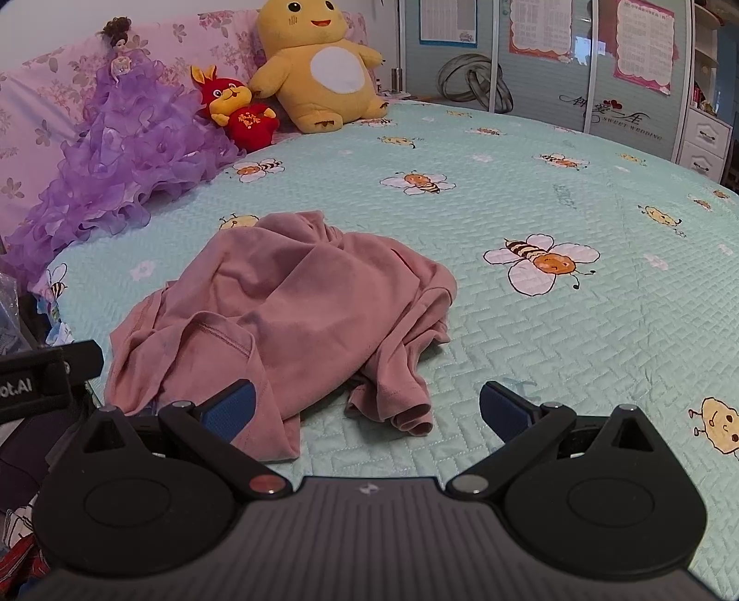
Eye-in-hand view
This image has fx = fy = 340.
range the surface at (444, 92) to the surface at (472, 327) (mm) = 2342
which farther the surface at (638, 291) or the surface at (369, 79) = surface at (369, 79)
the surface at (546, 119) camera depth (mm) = 1859
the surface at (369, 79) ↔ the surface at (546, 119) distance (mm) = 1448
